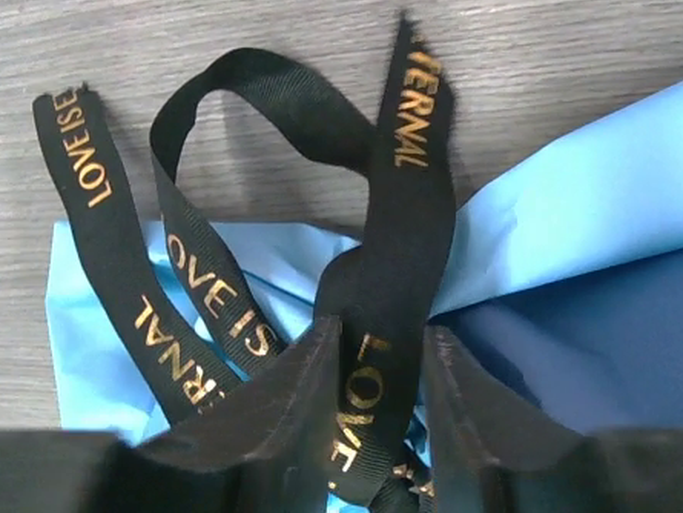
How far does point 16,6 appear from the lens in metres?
0.25

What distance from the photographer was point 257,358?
0.523 ft

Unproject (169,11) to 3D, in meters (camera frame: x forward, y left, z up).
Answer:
(0.227, 0.063, 0.090)

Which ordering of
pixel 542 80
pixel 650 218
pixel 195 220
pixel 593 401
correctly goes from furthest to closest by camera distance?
pixel 542 80 > pixel 195 220 > pixel 650 218 > pixel 593 401

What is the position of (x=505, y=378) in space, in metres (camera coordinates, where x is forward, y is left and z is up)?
(0.130, -0.036, -0.027)

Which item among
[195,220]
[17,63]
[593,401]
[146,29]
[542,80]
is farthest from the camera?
[17,63]

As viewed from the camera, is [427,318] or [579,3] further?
[579,3]

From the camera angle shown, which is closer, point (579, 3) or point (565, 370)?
point (565, 370)

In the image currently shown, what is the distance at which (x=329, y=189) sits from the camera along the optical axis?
21.5cm

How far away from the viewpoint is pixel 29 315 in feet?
0.88

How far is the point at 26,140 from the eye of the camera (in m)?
0.26

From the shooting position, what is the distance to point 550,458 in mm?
69

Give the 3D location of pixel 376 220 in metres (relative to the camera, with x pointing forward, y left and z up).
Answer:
(0.155, -0.009, 0.009)

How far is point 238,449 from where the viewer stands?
0.07m

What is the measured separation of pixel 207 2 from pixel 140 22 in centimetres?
2.9

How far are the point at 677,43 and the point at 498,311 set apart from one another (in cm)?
10.1

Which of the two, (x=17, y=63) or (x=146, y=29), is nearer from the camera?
(x=146, y=29)

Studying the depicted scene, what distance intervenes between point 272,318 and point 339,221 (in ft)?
0.20

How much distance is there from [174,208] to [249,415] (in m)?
0.09

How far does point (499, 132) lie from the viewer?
19.2 centimetres

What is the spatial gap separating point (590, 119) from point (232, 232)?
0.379ft

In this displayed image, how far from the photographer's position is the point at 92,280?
0.651ft

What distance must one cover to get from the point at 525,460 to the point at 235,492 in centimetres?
3.2
